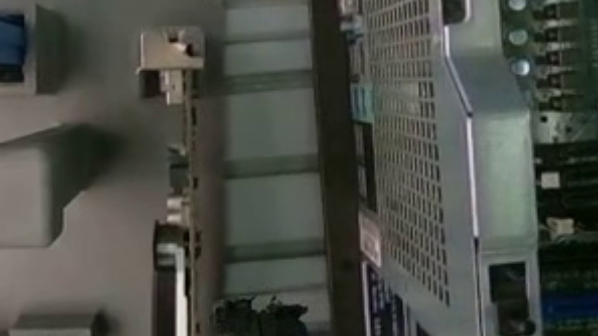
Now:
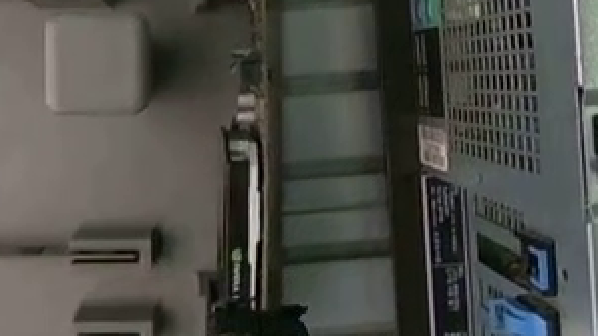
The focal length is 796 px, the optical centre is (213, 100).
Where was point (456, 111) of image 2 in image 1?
[386, 213]
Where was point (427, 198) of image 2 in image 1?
[368, 283]
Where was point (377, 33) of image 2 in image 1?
[318, 120]
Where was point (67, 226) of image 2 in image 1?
[10, 307]
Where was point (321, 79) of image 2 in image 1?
[263, 162]
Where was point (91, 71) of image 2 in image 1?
out of view
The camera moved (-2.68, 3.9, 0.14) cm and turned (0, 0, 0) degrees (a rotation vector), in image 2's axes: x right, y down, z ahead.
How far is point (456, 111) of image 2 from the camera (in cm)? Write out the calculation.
In image 1: (386, 213)
Lens distortion: small
Without the rotation = (386, 213) rotated by (0, 0, 0) degrees = (386, 213)
Disparity in y = 213 − 111 = 102 px
Pixels from centre = 213 − 100 = 113 px
Depth = (focal length × move down − pixels from centre × move ahead) / disparity = (796 × 3.9 − 113 × 0.14) / 102 = (3104.4 − 15.82) / 102 = 3088.58 / 102 = 30.3 cm
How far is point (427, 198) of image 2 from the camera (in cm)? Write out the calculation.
In image 1: (368, 283)
Lens distortion: small
Without the rotation = (368, 283) rotated by (0, 0, 0) degrees = (368, 283)
Disparity in y = 283 − 198 = 85 px
Pixels from centre = 283 − 100 = 183 px
Depth = (focal length × move down − pixels from centre × move ahead) / disparity = (796 × 3.9 − 183 × 0.14) / 85 = (3104.4 − 25.62) / 85 = 3078.78 / 85 = 36.2 cm
